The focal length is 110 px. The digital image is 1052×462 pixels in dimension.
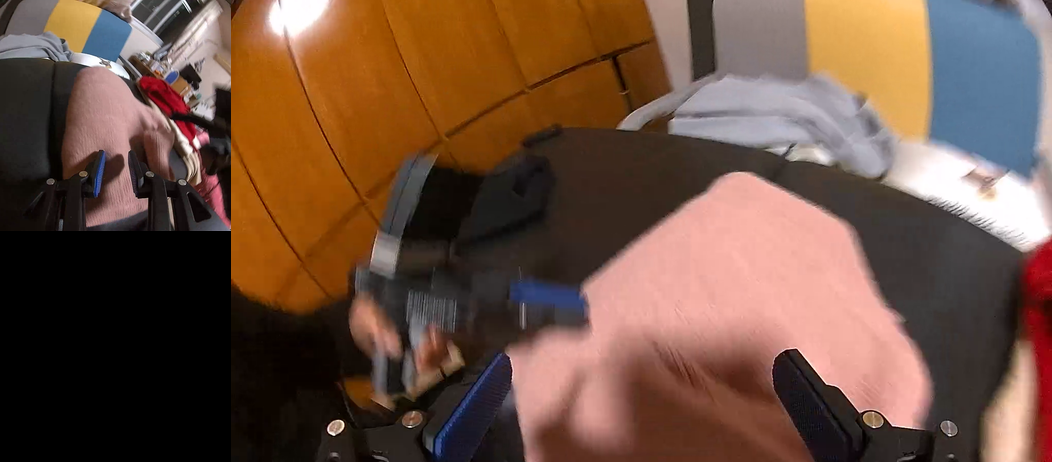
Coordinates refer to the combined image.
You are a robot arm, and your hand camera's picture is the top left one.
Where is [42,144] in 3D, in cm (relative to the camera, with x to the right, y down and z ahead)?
(-13.1, 4.9, 15.8)

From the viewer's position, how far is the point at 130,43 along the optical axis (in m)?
1.188

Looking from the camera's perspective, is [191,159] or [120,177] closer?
[120,177]

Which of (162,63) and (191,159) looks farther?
(162,63)

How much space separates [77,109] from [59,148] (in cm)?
8.7

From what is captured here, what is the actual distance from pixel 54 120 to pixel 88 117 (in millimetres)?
107

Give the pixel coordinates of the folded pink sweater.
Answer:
(105, 113)

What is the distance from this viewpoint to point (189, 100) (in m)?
2.350

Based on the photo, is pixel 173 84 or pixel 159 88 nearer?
pixel 159 88

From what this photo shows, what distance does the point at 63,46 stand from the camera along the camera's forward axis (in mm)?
602

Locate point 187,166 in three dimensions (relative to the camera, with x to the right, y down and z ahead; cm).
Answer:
(29.2, 20.2, 33.7)

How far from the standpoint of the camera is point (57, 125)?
20.1cm

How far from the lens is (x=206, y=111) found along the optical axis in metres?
2.157

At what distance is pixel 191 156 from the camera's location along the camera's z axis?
13.98 inches

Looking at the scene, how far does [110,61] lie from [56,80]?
2.186 feet

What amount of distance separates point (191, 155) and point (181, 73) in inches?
94.19

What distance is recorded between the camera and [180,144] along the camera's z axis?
36.6 centimetres

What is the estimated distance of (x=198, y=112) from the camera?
7.487ft
